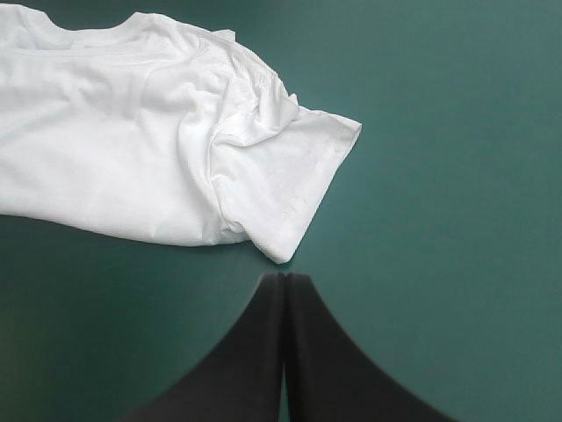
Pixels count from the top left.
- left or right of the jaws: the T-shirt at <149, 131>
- Left, judging by the image.
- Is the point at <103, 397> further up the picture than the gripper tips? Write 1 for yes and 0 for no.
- 0.
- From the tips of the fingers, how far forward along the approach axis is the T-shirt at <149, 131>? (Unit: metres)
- Approximately 0.367 meters.
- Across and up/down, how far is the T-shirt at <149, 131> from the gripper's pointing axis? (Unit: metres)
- Move the gripper 0.146 meters to the left and 0.035 meters down.
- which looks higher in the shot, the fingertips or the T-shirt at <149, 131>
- The T-shirt at <149, 131> is higher in the shot.
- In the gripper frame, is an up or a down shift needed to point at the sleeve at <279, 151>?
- For pointing at the sleeve at <279, 151>, the required vertical shift in the gripper's frame is down.
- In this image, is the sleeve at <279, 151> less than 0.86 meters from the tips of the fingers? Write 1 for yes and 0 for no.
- 1
